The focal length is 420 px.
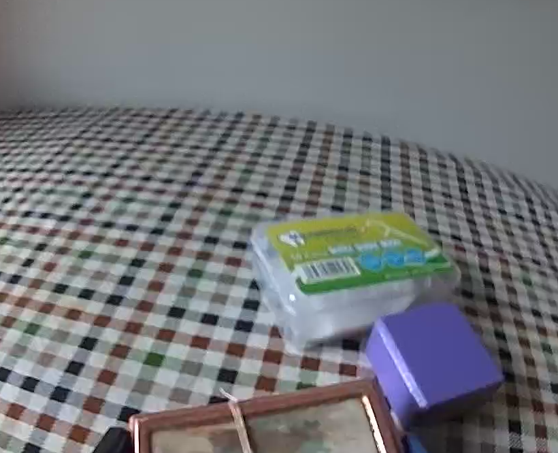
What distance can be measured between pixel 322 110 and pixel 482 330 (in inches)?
8.95

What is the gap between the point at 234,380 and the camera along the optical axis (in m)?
0.141

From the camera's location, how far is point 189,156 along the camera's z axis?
28.3 centimetres

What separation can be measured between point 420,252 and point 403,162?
0.151m

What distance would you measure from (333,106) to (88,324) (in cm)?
25.9

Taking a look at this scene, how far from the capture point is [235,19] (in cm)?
30.8

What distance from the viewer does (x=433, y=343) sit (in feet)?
0.437

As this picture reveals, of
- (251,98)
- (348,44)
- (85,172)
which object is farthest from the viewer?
(251,98)

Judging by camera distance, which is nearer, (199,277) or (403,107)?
(199,277)

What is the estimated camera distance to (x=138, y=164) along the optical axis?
27.0 centimetres

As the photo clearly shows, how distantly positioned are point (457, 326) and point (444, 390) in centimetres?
3.1

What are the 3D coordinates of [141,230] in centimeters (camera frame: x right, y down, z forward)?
(-7.1, 0.0, 21.0)

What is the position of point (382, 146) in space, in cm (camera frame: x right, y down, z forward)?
(8.1, -6.6, 32.5)

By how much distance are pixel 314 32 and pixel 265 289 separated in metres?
0.229

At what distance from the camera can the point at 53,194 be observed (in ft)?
0.779

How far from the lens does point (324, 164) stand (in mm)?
288

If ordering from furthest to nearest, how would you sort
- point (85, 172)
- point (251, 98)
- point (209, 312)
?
1. point (251, 98)
2. point (85, 172)
3. point (209, 312)

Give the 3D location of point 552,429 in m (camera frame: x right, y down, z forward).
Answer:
(0.115, 0.076, 0.131)

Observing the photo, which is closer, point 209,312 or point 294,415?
point 294,415

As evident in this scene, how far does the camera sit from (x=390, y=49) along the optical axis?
30.1 cm

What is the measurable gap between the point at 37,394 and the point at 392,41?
1.047ft

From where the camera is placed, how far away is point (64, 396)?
0.127 metres

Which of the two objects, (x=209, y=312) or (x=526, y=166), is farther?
(x=526, y=166)
